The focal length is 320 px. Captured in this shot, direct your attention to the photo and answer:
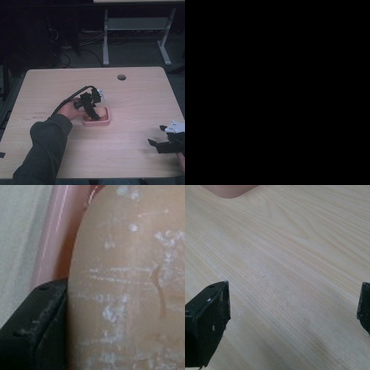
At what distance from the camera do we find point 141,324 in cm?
7.2

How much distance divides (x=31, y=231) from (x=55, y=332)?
0.08m

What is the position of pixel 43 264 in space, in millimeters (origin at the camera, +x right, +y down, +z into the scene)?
(-16, -5, 114)

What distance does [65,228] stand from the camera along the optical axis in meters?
0.12

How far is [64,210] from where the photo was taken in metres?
0.12

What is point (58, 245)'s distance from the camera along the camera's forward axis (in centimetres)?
11.4

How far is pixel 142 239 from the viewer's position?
75 millimetres

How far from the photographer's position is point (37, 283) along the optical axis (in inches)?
4.46

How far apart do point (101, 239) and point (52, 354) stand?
0.03 metres

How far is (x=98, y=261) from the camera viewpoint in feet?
0.26

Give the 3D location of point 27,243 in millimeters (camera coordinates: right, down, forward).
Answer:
(-28, -15, 148)

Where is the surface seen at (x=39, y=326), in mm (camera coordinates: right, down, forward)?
(-11, 11, 72)

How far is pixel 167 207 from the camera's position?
76mm

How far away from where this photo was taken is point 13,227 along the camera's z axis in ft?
0.49

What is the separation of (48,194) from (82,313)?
0.274ft
